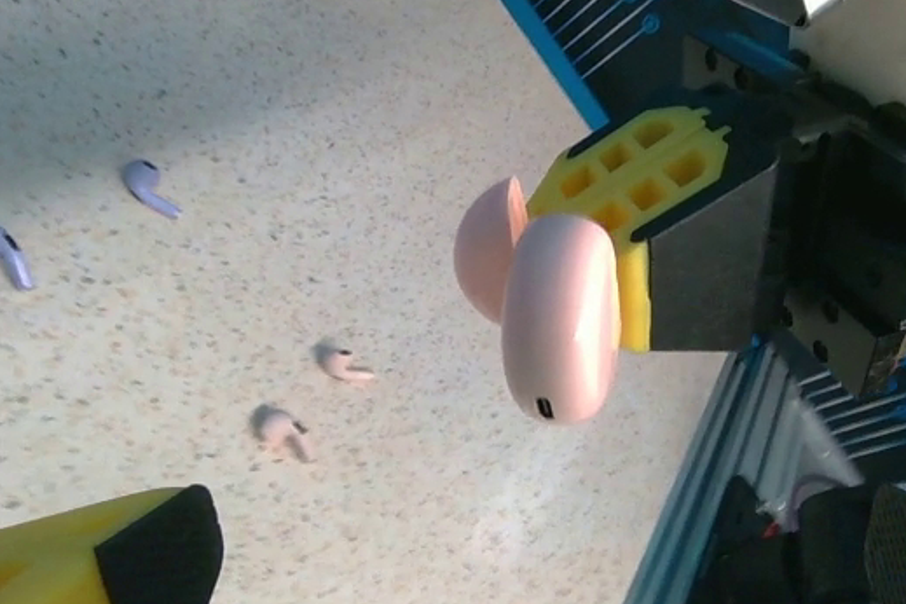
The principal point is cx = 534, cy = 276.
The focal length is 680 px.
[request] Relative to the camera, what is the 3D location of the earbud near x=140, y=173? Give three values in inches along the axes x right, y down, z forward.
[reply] (-7.6, -2.0, 13.0)
